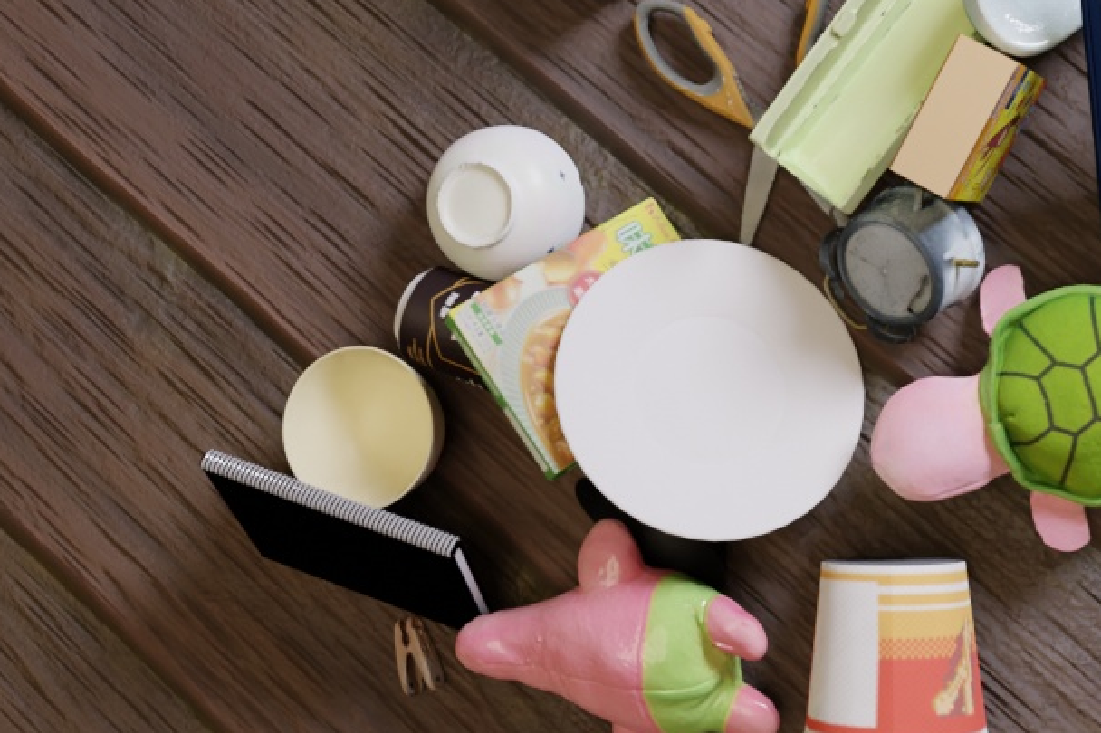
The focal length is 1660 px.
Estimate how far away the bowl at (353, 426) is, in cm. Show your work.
Edge pixels: (281, 426), (444, 426)
Real size: about 11.9 cm
Size in pixels = 444 - 281 = 163 px
Distance = focal length * real size / size in pixels = 1660 * 11.9 / 163 = 121.2 cm
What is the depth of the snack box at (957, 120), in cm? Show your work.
Edge pixels: (1004, 54), (931, 193)
Real size: about 9.8 cm
Size in pixels = sqrt((1004 - 931)^2 + (193 - 54)^2) = 157 px
Distance = focal length * real size / size in pixels = 1660 * 9.8 / 157 = 103.6 cm
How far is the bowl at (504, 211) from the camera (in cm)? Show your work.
Edge pixels: (424, 202), (585, 202)
Real size: about 11.4 cm
Size in pixels = 585 - 424 = 161 px
Distance = focal length * real size / size in pixels = 1660 * 11.4 / 161 = 117.5 cm
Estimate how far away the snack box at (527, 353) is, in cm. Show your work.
Edge pixels: (475, 369), (679, 236)
Real size: about 16.6 cm
Size in pixels = sqrt((679 - 475)^2 + (369 - 236)^2) = 244 px
Distance = focal length * real size / size in pixels = 1660 * 16.6 / 244 = 112.9 cm
